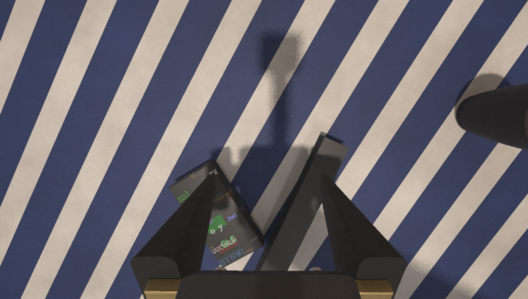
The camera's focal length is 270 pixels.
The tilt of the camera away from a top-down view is 10 degrees.
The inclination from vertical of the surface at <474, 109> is 8 degrees.
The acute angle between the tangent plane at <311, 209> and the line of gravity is 90 degrees.
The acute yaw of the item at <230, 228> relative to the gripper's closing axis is 60 degrees.
